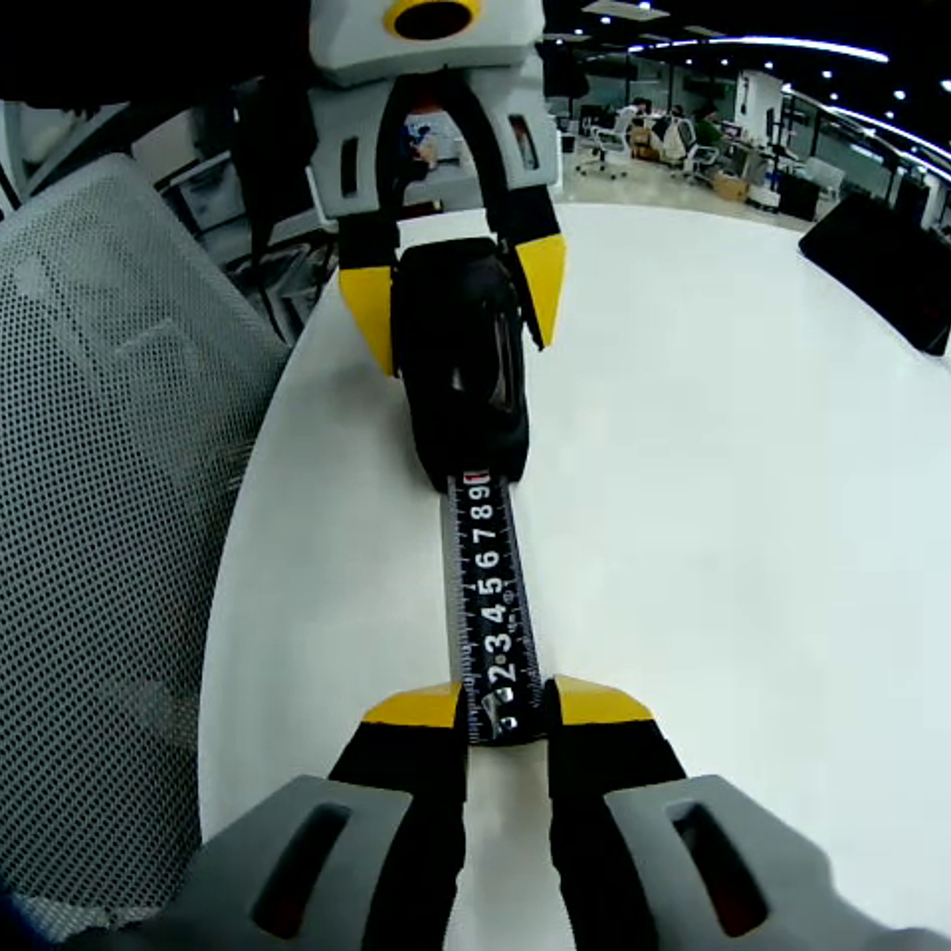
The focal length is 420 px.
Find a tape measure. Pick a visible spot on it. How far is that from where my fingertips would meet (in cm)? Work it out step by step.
Where the fingertips would meet: at (508, 679), depth ≈ 12.5 cm
Tape measure: at (490, 599), depth ≈ 13.6 cm
Forward = object depth - fingertip depth = 13.6 - 12.5 = 1.1 cm
Right of the fingertips ≈ -0.6 cm
Down from the fingertips ≈ -2.5 cm
Total distance = √(forward² + right² + down²) = √(1.1² + (-0.6)² + (-2.5)²) = 2.8 cm
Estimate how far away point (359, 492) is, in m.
0.18
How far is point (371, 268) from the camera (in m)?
0.14
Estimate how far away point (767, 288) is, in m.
0.29
